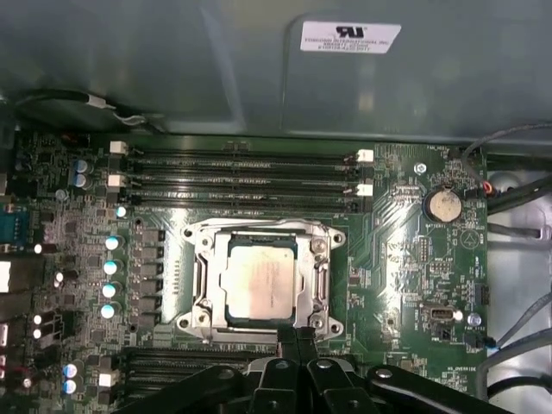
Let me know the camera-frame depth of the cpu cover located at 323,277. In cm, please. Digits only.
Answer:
20.8
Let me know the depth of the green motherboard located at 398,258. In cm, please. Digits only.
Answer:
21.5
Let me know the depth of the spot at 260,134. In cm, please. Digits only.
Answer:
21.9
